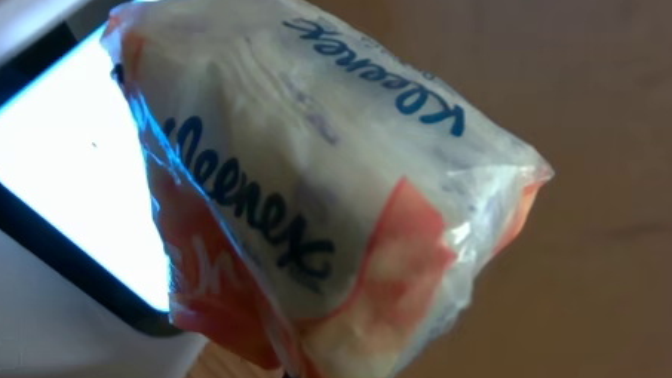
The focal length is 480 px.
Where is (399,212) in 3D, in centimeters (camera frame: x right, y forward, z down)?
(0.8, 6.2, 0.3)

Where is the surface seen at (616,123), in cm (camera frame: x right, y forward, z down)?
(10.6, 18.1, -2.5)

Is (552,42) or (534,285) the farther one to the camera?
(534,285)

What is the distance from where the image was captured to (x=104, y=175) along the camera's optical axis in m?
0.103

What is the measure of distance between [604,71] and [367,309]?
154 millimetres

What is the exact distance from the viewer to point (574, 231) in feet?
0.692

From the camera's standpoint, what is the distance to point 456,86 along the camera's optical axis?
0.189m

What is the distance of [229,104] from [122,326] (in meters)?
0.064

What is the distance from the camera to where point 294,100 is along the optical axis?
0.071 meters

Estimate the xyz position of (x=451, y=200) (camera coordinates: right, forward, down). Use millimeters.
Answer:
(15, 64, 2)

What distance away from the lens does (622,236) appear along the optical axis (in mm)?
206

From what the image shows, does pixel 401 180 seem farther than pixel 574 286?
No

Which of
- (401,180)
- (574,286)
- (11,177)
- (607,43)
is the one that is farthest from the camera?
(574,286)

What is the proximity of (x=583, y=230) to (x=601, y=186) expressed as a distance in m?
0.024

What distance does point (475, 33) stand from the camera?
0.177 m

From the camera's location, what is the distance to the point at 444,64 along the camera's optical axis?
7.31 inches

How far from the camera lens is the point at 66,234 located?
0.316ft

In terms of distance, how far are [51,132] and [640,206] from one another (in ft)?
0.686

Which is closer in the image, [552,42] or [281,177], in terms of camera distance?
[281,177]

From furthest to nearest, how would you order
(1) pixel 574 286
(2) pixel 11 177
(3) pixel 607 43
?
(1) pixel 574 286 > (3) pixel 607 43 > (2) pixel 11 177

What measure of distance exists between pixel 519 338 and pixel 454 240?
8.79 inches

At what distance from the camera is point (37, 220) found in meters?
0.092

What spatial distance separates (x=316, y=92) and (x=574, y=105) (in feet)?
0.474
